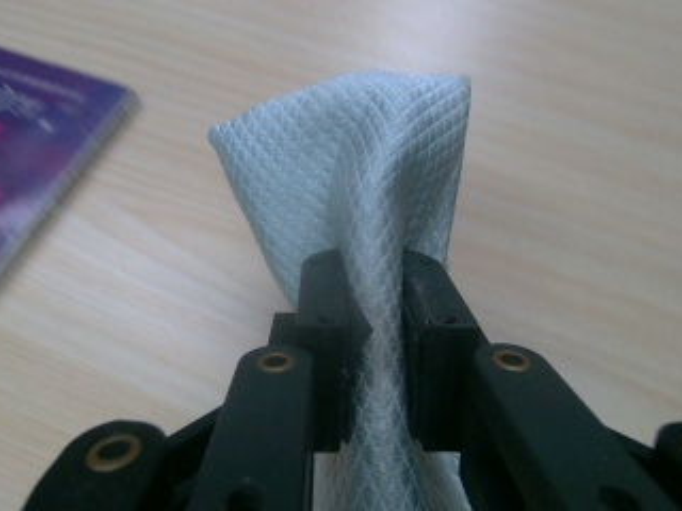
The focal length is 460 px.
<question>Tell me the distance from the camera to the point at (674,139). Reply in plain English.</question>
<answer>0.226 m.</answer>
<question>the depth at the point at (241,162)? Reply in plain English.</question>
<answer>Somewhere near 0.105 m.</answer>
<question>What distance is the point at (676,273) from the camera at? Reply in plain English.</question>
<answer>Roughly 0.192 m.</answer>
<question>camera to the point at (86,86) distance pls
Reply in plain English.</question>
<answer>About 0.212 m.</answer>
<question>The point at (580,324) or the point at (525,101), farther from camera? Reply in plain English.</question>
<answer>That's the point at (525,101).</answer>
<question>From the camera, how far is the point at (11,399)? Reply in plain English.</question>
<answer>Estimated at 0.154 m.</answer>
